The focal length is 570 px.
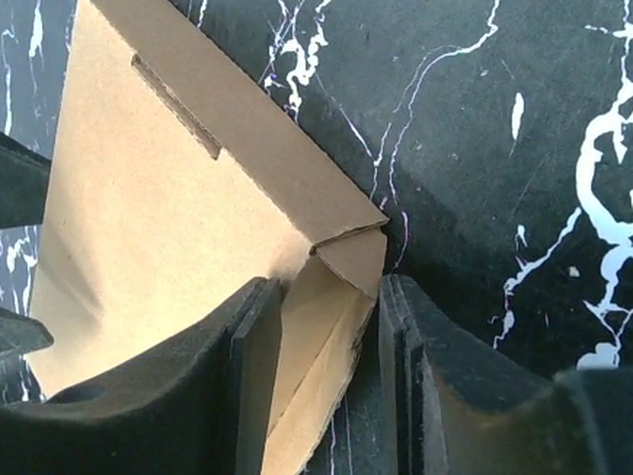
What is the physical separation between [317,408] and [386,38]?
0.360ft

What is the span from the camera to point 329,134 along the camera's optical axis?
17.1cm

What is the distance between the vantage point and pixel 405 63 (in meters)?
0.147

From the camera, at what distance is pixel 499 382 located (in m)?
0.074

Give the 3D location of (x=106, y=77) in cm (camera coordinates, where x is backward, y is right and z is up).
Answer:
(-19.2, -6.9, 5.3)

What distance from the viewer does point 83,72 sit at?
20.2 centimetres

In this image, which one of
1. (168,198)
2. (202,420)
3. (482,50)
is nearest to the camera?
(202,420)

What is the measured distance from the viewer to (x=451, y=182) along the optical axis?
0.144 m

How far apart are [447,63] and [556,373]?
8.0cm

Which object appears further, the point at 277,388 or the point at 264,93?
the point at 264,93

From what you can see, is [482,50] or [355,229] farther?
[355,229]

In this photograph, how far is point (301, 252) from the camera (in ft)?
0.463

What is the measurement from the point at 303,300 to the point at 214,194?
0.130ft

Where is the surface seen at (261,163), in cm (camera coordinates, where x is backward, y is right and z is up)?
(-15.5, -1.5, 2.0)

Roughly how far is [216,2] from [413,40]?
84 mm

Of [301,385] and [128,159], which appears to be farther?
[128,159]

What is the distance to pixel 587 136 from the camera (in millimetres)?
118

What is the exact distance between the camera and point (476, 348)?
0.295ft

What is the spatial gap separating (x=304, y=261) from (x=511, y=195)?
52 mm

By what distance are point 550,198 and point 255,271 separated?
0.077 m

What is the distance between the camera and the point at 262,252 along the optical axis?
0.152m

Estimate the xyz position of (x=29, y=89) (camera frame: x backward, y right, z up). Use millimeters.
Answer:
(-319, -156, 81)

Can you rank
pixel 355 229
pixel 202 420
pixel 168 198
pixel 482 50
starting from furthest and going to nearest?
1. pixel 168 198
2. pixel 355 229
3. pixel 482 50
4. pixel 202 420
